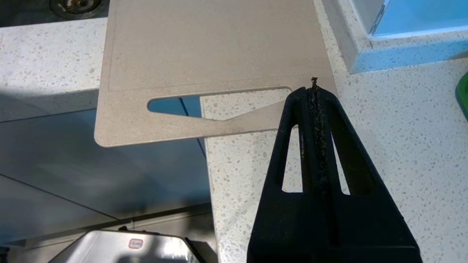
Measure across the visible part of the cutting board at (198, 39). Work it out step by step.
Real size ≈ 23.5 cm
Opposite edges: (105, 39), (322, 39)
Size in pixels = 322 − 105 = 217 px
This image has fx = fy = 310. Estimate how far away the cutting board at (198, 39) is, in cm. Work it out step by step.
Distance = focal length × real size / size in pixels = 310 × 23.5 / 217 = 33.6 cm
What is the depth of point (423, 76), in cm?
34.4
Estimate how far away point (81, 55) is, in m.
0.33
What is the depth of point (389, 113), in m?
0.32
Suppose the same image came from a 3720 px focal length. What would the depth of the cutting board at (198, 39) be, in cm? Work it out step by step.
Distance = focal length × real size / size in pixels = 3720 × 23.5 / 217 = 402.9 cm
